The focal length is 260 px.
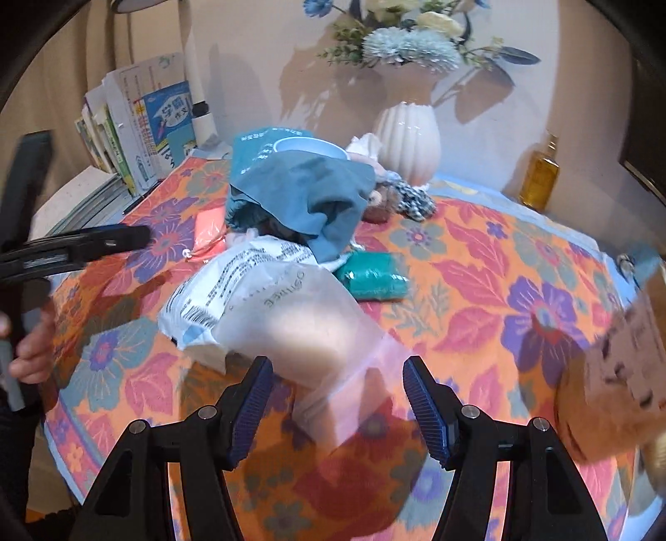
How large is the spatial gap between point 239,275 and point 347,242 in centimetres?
7.2

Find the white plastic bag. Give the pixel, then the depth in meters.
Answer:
(267, 308), 0.115 meters

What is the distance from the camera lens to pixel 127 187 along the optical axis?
0.376 m

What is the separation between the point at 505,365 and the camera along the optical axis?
5.93 inches

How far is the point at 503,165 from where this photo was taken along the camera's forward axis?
305 millimetres

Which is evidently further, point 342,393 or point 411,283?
point 411,283

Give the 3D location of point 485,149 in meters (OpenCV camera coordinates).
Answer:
(0.233, -0.228, 0.303)

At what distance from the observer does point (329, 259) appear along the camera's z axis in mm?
173

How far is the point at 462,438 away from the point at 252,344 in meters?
0.096

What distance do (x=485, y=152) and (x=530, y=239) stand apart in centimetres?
17.2

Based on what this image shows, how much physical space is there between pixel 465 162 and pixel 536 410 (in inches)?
14.47

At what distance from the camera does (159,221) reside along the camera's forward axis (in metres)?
0.294

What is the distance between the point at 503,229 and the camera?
24.6 centimetres

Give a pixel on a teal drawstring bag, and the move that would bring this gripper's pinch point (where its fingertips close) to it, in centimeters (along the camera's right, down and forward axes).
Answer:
[300, 196], offset (-2.5, -10.3, 3.4)

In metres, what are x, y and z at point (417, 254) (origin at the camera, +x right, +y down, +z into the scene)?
(0.075, -0.037, 0.226)

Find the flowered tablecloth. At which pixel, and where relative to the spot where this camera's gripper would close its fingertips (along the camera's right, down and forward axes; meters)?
[520, 258], offset (0.195, -0.075, 0.090)

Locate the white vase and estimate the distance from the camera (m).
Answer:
(410,140), 0.245 m

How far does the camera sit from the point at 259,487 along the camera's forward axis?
11.0 centimetres

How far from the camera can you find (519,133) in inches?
10.03

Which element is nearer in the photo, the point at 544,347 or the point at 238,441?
the point at 238,441

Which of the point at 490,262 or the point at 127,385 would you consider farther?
the point at 490,262

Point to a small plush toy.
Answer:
(400, 196)
